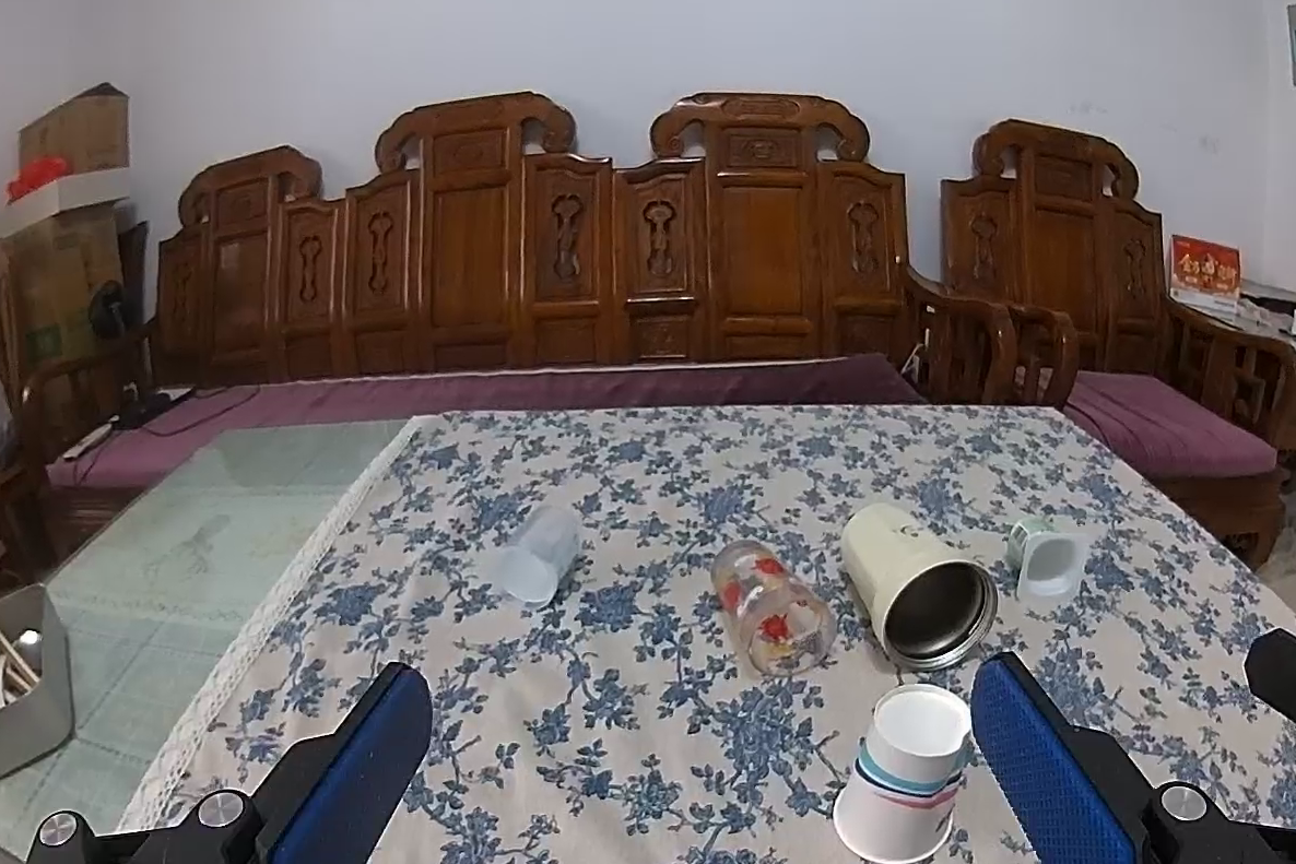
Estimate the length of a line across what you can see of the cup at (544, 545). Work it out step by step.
Physical size ≈ 9.0 cm
Edge pixels: (512, 595), (570, 508)
Size in the image = sqrt((570 - 512)^2 + (595 - 508)^2) = 105 px
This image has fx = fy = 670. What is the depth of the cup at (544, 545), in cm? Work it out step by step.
Depth = focal length * physical size / size in the image = 670 * 9.0 / 105 = 57.4 cm
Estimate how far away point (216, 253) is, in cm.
146.5
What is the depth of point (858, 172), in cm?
148.2
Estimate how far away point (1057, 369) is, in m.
1.040
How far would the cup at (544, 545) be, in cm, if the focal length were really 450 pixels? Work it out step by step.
Depth = focal length * physical size / size in the image = 450 * 9.0 / 105 = 38.6 cm
